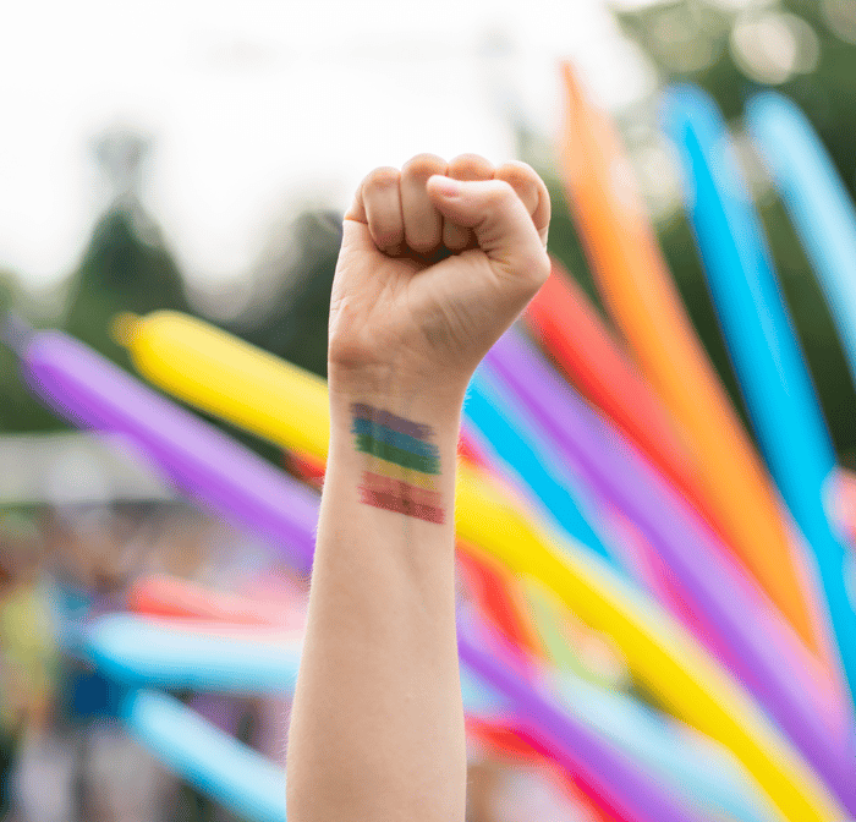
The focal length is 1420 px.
- Work out how far the purple inflatable balloon at pixel (174, 442) is from the camera's viewpoint. Report lengths in m. Format: JSON
- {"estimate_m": 1.34}
- How wide does the hand have to open to take the orange inflatable balloon at pixel (679, 357) in m? Format: JSON
- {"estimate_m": 0.06}
- Not the length, the width: how wide is the purple inflatable balloon at pixel (174, 442) in m? Format: JSON
- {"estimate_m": 0.06}
- I want to know how far the inflatable stick balloon at pixel (538, 562) is from the camera. Report lengths in m. Format: JSON
- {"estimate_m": 1.25}
